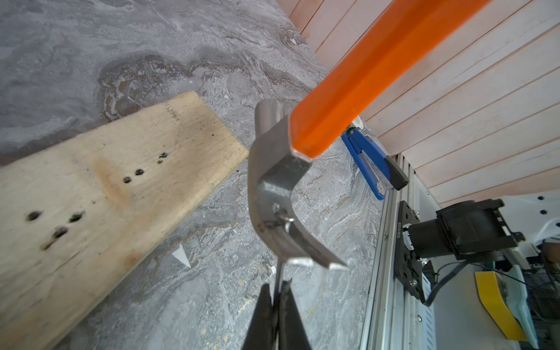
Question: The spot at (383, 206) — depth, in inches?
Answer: 15.9in.

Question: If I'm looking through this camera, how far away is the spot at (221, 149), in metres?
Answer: 0.178m.

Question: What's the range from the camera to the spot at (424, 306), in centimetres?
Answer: 34.6cm.

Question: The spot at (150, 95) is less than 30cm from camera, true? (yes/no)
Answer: Yes.

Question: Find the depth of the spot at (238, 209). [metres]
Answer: 0.209m.

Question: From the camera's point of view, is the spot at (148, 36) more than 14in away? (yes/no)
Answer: No.

